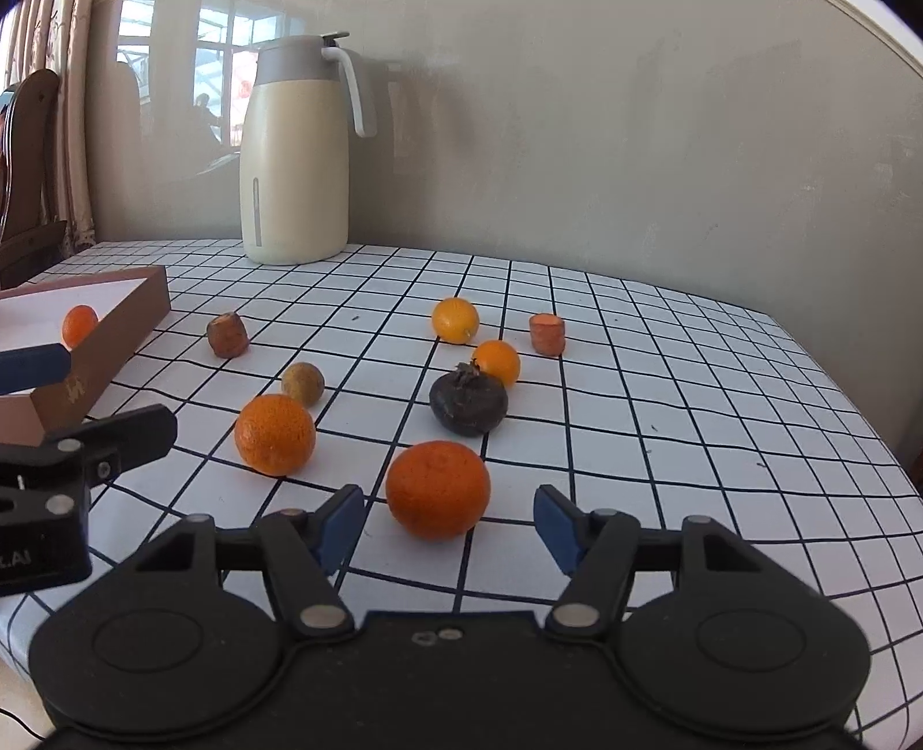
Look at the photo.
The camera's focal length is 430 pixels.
### i need to know: does the orange fruit located at (437, 485) go farther from the camera or closer to the camera when it's moved to the small tan fruit located at (303, 381)?
Options: farther | closer
farther

### Is it left or right that the small tan fruit located at (303, 381) needs to move in order to be horizontally centred in the image?
Options: right | left
right

### Is the orange fruit located at (437, 485) less than 1 inch wide from edge to edge?
Options: No | Yes
No

